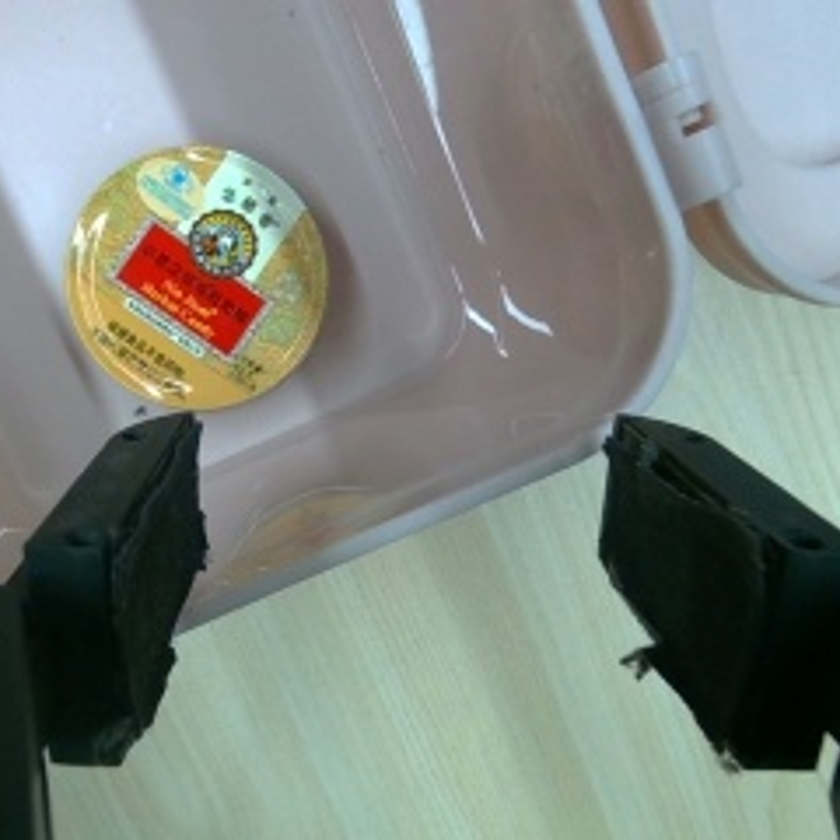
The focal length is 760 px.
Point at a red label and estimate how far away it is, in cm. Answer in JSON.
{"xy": [204, 302], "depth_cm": 20.2}
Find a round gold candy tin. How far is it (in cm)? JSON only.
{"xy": [194, 250], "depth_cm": 20.0}
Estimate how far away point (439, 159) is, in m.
0.225
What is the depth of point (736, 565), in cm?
7.2
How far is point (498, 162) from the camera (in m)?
0.227
